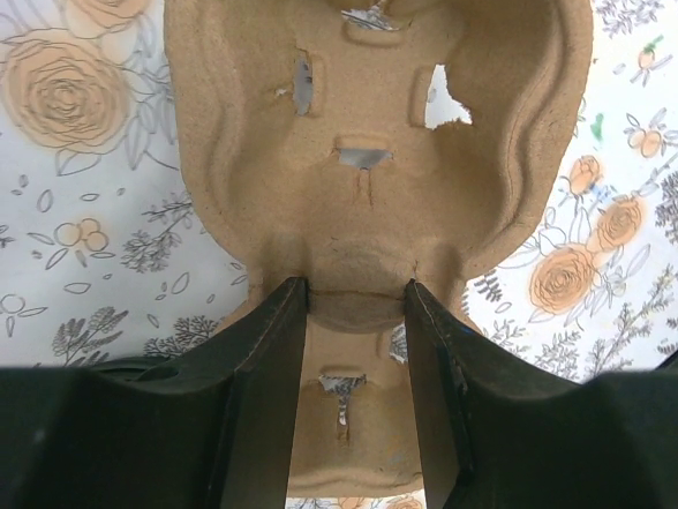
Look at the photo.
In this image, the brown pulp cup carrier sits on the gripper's right.
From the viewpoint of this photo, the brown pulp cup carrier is 14.7 cm away.
